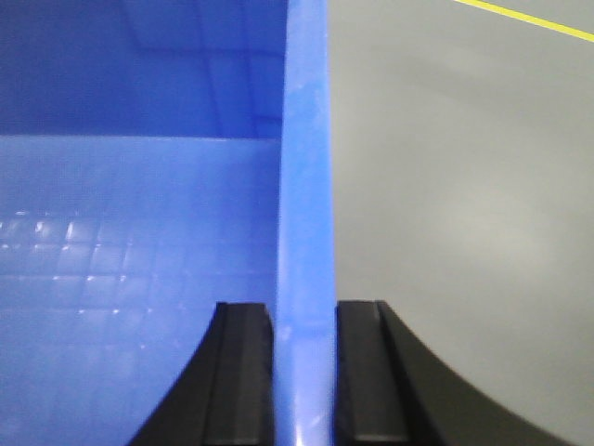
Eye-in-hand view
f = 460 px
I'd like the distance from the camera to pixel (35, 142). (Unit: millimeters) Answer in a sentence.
In this image, the depth of pixel (35, 142) is roughly 347 millimeters.
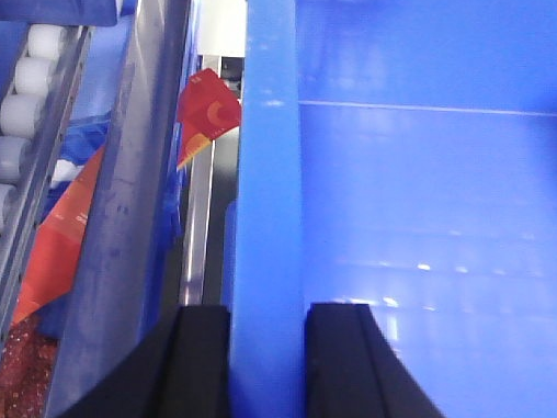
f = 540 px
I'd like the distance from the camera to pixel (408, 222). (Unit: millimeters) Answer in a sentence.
In this image, the depth of pixel (408, 222) is roughly 305 millimeters.
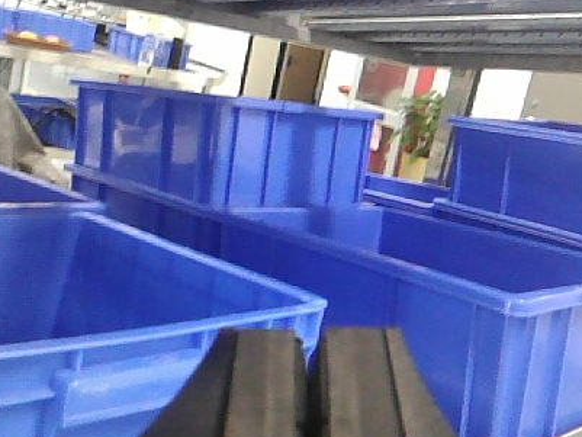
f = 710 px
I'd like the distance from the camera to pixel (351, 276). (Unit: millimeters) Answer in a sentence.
In this image, the depth of pixel (351, 276) is roughly 737 millimeters.
